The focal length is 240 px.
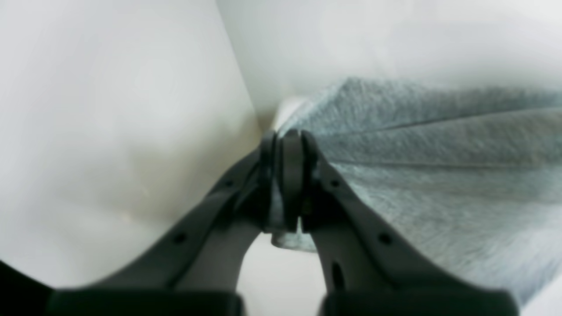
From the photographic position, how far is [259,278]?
0.43 meters

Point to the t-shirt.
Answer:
(439,175)

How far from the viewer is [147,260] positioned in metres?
0.06
